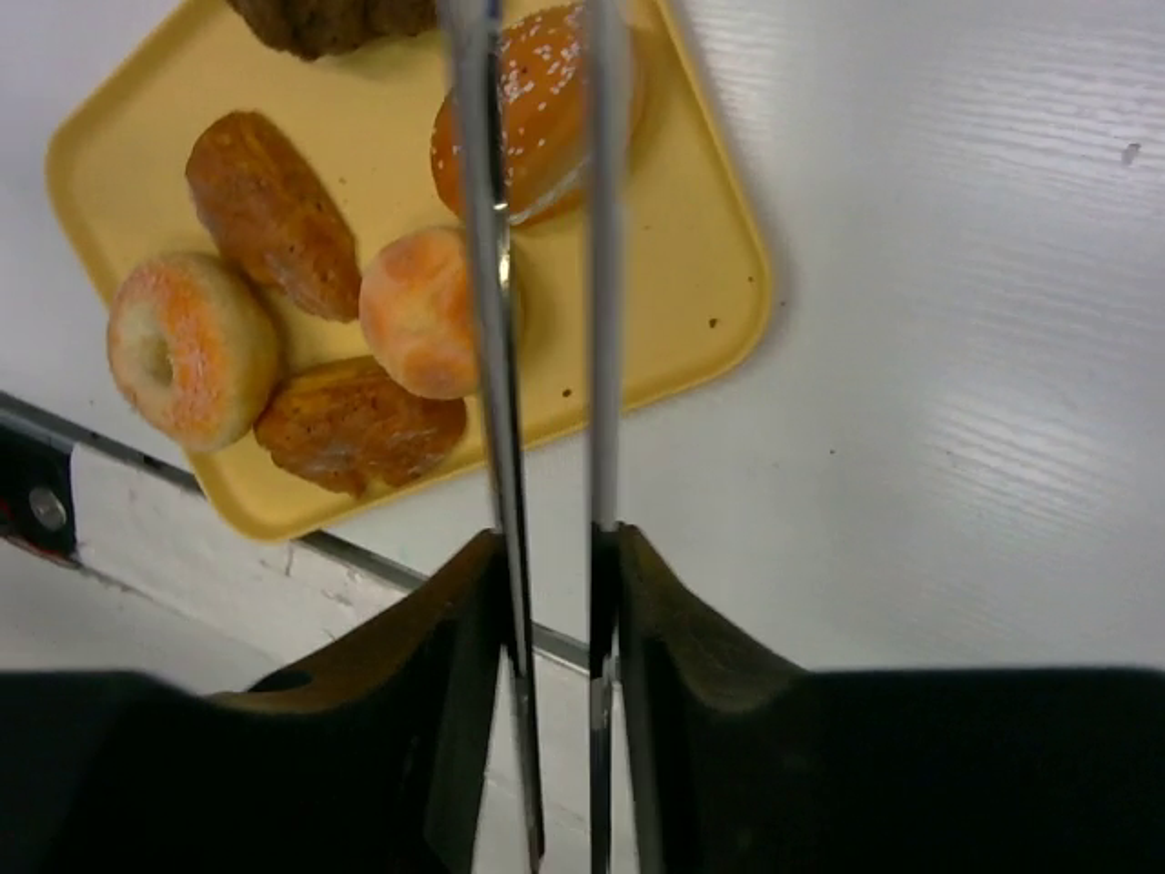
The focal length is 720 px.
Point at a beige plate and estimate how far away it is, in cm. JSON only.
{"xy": [357, 113], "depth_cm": 28.3}
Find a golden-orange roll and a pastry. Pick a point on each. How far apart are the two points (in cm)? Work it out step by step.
Golden-orange roll: pixel (192, 345), depth ≈ 29.3 cm
Pastry: pixel (268, 213), depth ≈ 29.0 cm
Offset in the image plane ≈ 6.2 cm
Depth offset = 29.3 - 29.0 = 0.3 cm
Straight-line distance = √(offset in the image plane² + depth offset²) = √(6.2² + 0.3²) = 6.2 cm
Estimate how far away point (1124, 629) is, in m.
0.241
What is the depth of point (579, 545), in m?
0.311
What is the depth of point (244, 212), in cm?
29.1
